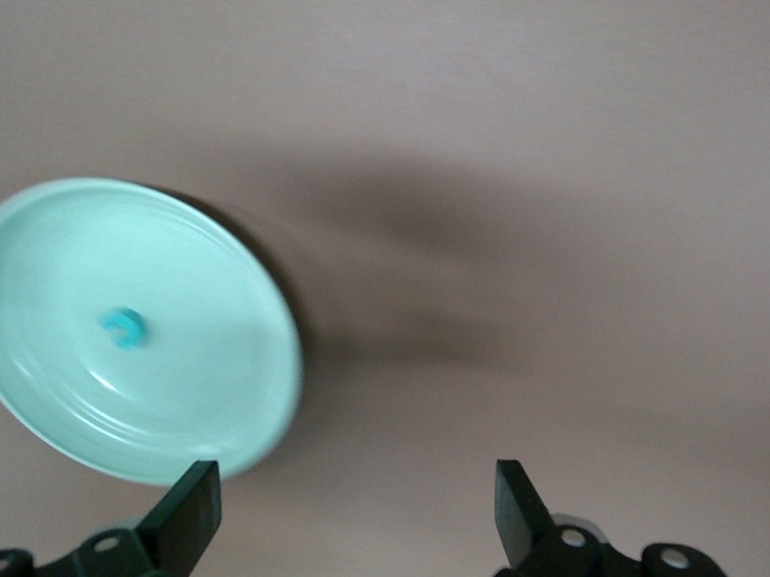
How far forward of the tool tip is the green plate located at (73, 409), along the tool axis (centimeters)? No need to be exact. Return JSON. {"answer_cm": 14}
How far do the fingertips need to slide left or right to match up with the green plate (centimeters)? No need to be exact. Return JSON. Use signs: + is right. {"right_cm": -20}
